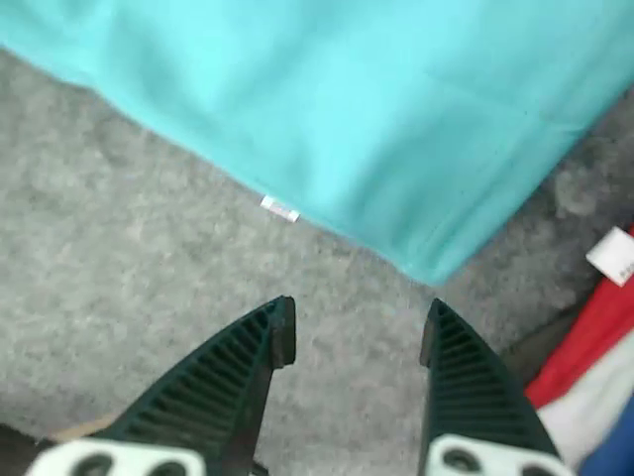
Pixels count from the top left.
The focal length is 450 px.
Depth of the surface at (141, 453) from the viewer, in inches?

3 in

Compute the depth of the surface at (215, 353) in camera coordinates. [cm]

10 cm

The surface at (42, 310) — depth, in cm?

19 cm

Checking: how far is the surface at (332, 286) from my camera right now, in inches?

7 in

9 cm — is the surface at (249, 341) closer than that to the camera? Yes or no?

no

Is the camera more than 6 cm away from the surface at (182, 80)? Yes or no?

yes

